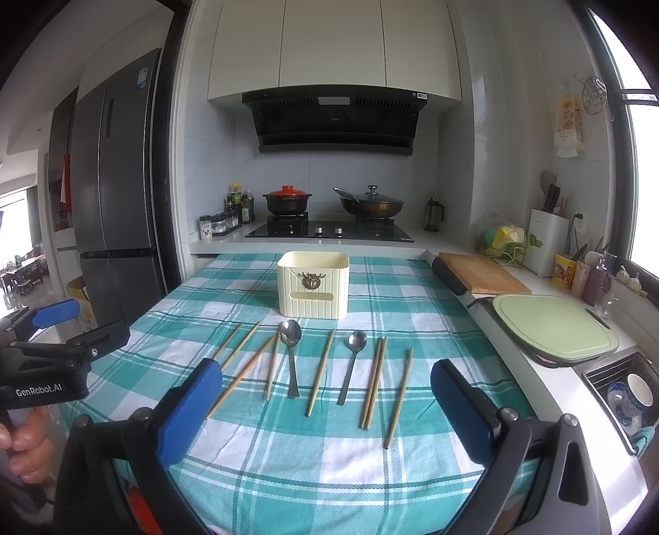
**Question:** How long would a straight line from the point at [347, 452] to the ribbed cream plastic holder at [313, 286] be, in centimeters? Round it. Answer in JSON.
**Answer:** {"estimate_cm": 36}

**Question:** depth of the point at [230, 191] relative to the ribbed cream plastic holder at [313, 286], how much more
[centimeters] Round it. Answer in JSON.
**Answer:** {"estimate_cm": 84}

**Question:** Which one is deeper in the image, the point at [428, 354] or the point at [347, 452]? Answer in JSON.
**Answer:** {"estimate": "point at [428, 354]"}

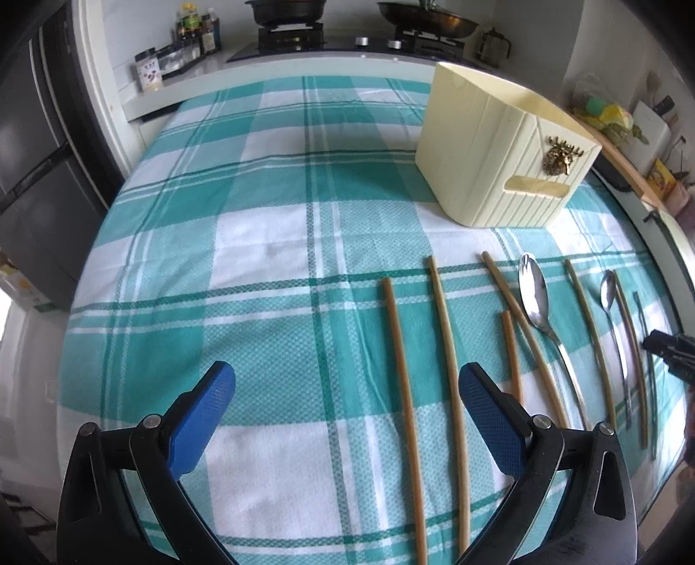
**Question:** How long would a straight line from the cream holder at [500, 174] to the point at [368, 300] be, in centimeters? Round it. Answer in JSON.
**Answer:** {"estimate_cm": 15}

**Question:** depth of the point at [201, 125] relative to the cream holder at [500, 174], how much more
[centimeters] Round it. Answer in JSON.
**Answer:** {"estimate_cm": 16}

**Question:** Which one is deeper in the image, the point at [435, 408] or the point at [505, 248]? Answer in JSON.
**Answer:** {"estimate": "point at [505, 248]"}

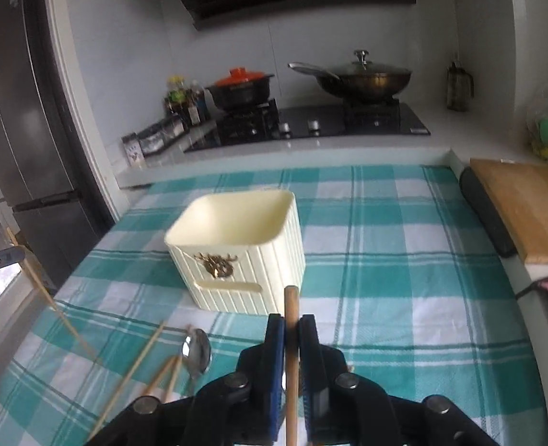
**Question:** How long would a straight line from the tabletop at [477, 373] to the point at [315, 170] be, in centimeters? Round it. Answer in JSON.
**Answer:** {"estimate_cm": 59}

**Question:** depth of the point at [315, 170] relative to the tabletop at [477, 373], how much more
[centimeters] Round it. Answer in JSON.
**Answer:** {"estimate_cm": 49}

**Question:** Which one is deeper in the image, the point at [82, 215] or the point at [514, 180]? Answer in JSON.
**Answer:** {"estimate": "point at [82, 215]"}

